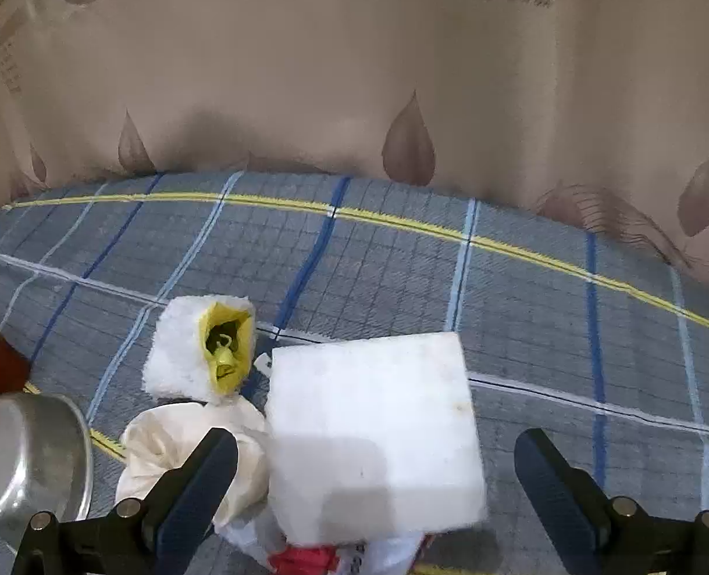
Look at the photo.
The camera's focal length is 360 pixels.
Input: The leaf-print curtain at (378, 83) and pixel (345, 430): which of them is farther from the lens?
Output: the leaf-print curtain at (378, 83)
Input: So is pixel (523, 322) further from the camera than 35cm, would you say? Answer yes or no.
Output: no
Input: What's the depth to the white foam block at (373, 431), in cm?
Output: 10.7cm
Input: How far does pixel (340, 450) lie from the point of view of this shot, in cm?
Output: 10.4cm
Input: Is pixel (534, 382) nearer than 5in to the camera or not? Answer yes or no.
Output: no
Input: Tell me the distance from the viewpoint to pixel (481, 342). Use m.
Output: 0.204m
